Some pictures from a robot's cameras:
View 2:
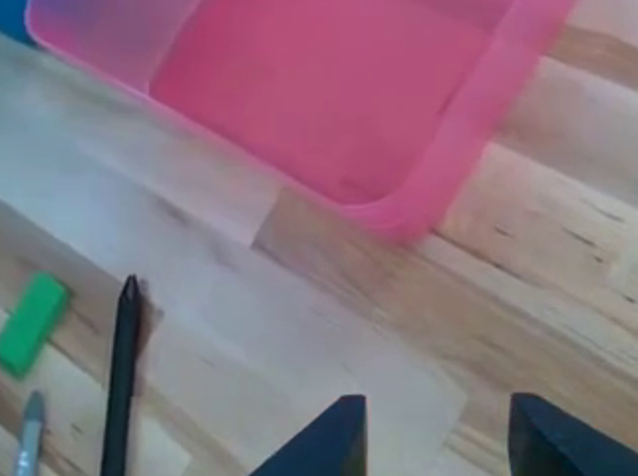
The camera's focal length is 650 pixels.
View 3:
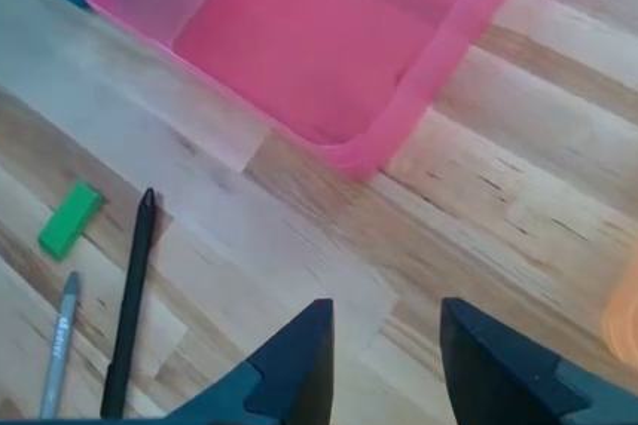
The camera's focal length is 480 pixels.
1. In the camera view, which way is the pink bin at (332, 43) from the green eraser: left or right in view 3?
right
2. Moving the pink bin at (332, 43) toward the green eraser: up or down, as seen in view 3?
down
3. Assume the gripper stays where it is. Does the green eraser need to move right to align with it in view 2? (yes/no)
yes
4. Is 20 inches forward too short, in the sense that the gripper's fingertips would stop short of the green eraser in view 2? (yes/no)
no
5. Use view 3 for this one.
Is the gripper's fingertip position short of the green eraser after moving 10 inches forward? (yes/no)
no
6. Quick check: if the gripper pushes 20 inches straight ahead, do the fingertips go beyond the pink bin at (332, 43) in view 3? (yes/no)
yes
